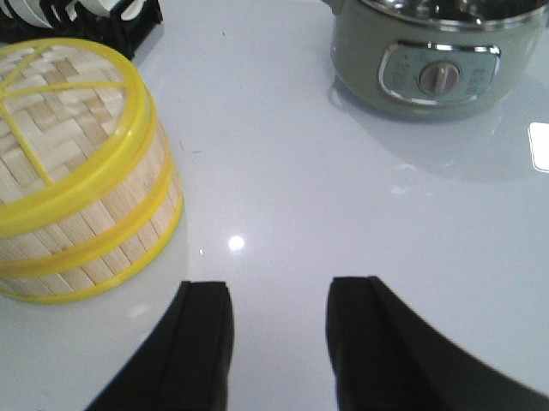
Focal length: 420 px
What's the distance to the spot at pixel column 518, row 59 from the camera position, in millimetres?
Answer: 475 mm
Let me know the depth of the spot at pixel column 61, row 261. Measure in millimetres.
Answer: 353 mm
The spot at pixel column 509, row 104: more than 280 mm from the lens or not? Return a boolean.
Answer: True
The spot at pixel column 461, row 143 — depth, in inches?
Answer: 20.4 in
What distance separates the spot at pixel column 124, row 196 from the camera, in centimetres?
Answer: 35.4 cm
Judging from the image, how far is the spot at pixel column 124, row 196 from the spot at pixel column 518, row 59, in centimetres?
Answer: 44.3 cm
